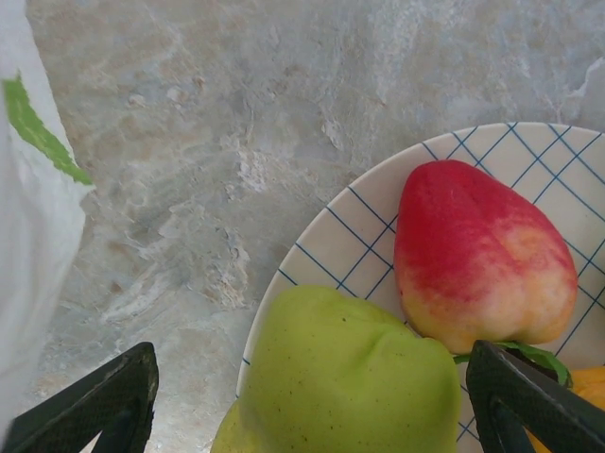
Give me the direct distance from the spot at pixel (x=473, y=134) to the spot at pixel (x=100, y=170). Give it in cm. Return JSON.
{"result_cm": 16.2}
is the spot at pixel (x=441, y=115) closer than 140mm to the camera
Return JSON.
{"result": false}
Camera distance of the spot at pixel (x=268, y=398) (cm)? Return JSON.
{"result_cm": 10.5}
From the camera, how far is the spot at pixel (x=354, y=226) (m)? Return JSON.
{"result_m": 0.156}
